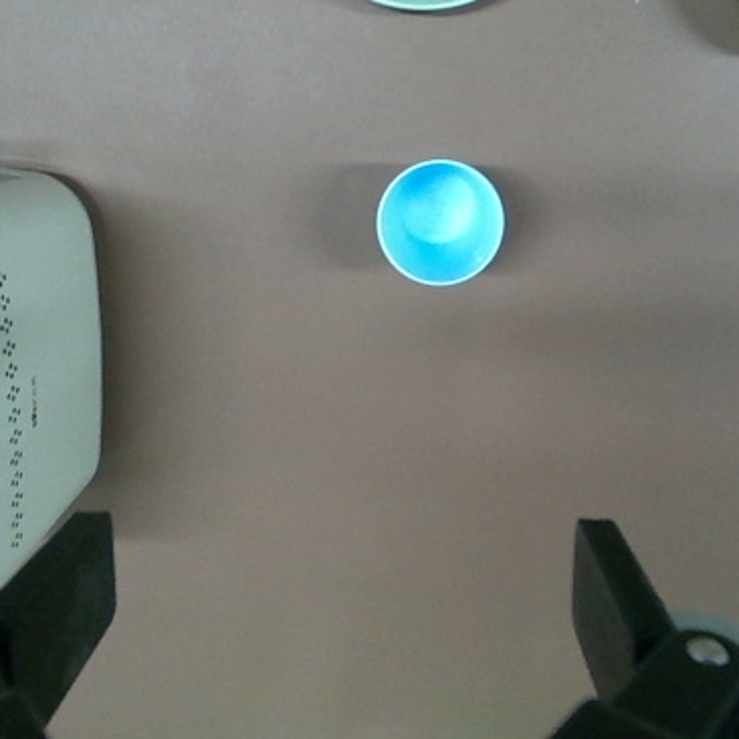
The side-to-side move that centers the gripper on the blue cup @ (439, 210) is 0.041 m right.
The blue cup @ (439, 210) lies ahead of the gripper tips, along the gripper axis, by 0.393 m.
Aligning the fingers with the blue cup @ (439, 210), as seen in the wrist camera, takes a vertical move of 0.066 m up.
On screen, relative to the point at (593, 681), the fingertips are higher.
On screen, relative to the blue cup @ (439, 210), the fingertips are lower.
